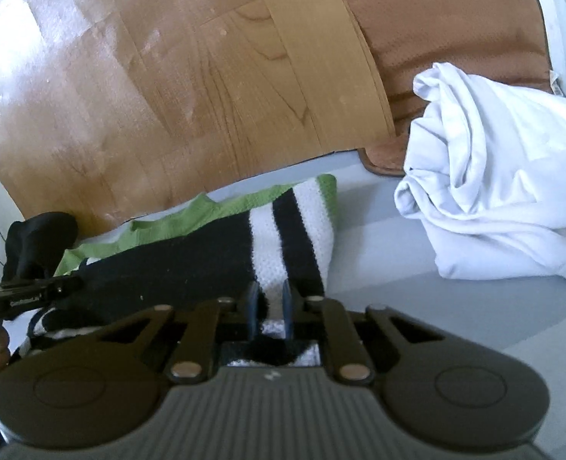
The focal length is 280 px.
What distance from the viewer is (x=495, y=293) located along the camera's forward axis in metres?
0.106

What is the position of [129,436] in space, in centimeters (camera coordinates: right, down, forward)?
(-2.6, 3.6, 3.4)

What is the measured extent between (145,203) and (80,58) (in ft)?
0.873

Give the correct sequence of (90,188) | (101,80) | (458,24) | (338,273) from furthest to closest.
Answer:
(90,188)
(101,80)
(458,24)
(338,273)

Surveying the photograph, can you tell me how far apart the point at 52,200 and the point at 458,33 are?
745mm

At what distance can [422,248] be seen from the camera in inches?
5.97

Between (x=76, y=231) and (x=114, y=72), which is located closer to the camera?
(x=114, y=72)

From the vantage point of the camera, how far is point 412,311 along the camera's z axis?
0.123 meters

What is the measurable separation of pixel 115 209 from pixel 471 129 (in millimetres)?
503

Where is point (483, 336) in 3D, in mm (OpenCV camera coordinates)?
(87, 46, 94)

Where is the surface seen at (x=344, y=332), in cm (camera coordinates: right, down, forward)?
(1.8, 2.9, 7.5)

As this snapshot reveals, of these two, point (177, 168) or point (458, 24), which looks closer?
point (458, 24)

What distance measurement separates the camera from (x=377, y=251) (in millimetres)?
166

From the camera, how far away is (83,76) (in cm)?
30.4

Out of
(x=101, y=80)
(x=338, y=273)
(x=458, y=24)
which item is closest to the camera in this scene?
(x=338, y=273)

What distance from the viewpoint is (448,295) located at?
0.392 feet

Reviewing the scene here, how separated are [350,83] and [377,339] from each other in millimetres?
296

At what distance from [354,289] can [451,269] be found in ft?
0.177

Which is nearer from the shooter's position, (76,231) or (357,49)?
(357,49)

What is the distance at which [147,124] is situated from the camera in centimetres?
34.8

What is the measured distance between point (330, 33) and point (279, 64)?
71mm

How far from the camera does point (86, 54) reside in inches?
11.16

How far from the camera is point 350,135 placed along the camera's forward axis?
31.9 cm
